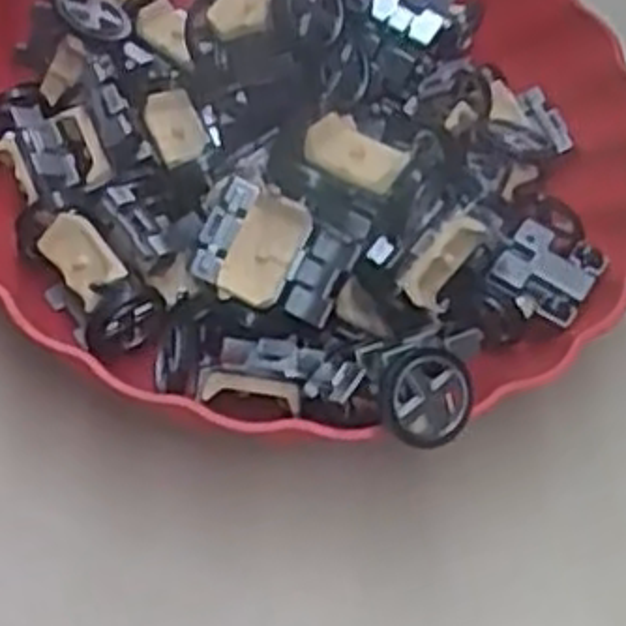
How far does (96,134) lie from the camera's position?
39.0cm

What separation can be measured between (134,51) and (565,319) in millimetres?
177

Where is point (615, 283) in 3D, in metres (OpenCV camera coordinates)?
(0.096, -0.009, 0.383)

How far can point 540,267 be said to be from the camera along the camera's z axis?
0.389 meters

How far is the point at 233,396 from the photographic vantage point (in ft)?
1.165

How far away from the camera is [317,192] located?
341 millimetres

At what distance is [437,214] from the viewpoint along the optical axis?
0.367m

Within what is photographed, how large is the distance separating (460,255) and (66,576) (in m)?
0.157

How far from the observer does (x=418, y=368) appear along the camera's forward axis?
12.56 inches

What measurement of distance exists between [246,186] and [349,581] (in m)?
0.121

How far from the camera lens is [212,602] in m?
0.343

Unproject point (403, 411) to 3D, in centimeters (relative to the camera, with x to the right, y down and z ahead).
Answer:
(2.5, 2.7, 32.2)

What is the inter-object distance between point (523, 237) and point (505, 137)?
3.8 centimetres

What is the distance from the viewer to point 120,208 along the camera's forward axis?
370 mm

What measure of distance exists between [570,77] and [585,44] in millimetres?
13

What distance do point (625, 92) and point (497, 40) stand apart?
59 mm

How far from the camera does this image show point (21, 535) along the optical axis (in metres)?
0.347

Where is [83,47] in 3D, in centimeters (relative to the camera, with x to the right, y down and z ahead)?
(-7.9, -9.2, 40.3)
